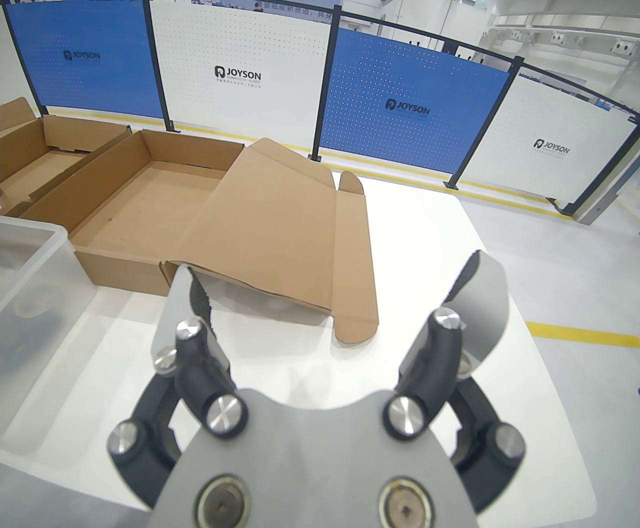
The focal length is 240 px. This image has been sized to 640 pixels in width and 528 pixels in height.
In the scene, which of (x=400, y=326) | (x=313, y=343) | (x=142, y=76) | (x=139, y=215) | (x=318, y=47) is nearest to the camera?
(x=313, y=343)

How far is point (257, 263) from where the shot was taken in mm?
300

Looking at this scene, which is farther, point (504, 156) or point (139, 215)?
point (504, 156)

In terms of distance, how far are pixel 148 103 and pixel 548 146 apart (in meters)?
3.77

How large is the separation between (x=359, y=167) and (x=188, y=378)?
8.151 feet

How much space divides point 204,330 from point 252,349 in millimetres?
208

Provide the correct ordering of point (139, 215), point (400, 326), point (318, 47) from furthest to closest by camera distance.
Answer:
point (318, 47), point (139, 215), point (400, 326)

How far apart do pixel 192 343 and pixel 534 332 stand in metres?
1.70

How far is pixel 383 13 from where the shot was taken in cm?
204.0

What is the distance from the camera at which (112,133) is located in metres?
0.44

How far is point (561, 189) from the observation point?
7.604 feet

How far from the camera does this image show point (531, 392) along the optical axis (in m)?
0.28

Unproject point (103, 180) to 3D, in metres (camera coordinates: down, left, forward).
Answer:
(-0.121, 0.368, 0.384)

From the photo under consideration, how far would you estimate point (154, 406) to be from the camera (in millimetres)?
71

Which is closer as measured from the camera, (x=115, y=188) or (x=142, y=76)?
(x=115, y=188)

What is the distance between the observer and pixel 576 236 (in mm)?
2060

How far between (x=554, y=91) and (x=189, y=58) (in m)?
3.03

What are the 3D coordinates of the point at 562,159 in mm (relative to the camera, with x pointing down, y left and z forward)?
(-877, -2280, 2119)

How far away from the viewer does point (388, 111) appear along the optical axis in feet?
6.83

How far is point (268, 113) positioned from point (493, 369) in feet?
8.20

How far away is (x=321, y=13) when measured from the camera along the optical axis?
1719mm

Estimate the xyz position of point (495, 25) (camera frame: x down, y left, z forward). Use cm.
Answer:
(-236.0, -181.7, 226.7)
